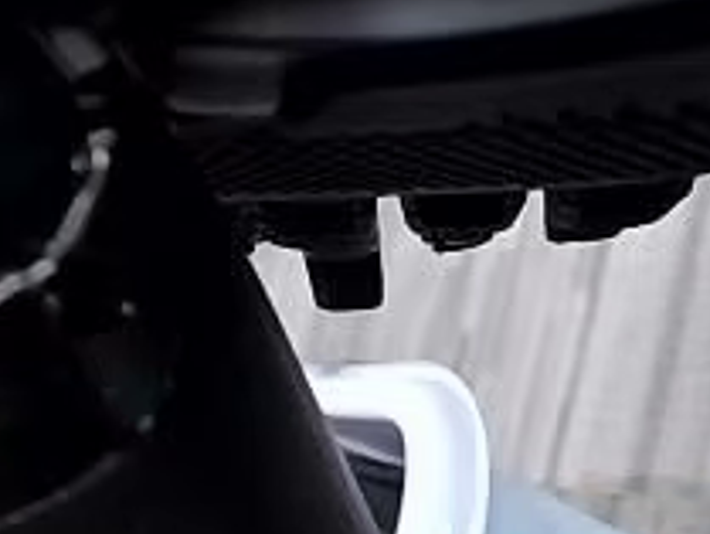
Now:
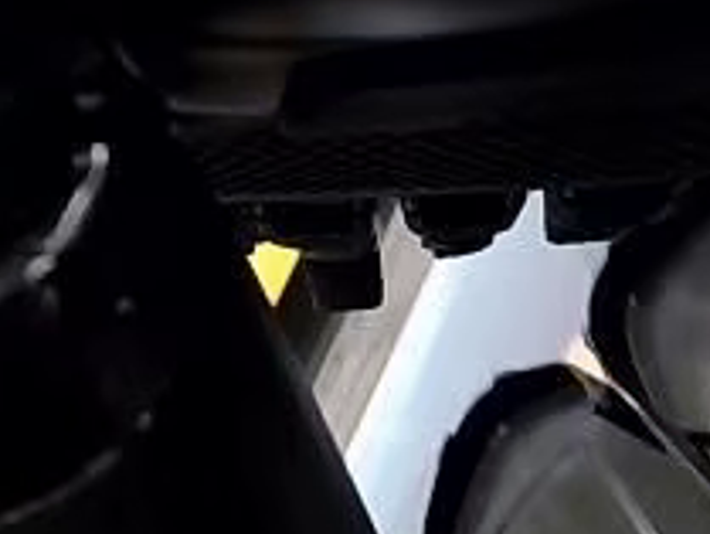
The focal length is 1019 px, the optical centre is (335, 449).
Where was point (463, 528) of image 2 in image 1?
out of view
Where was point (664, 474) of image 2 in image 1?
out of view
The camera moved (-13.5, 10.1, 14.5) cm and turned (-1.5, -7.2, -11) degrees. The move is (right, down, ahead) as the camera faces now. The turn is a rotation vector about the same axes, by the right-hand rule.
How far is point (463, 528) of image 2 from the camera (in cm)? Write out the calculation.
In image 1: out of view, so can't triangulate
Depth ≈ 50.0 cm
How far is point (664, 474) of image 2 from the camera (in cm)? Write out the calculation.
In image 1: out of view, so can't triangulate
Depth ≈ 40.5 cm
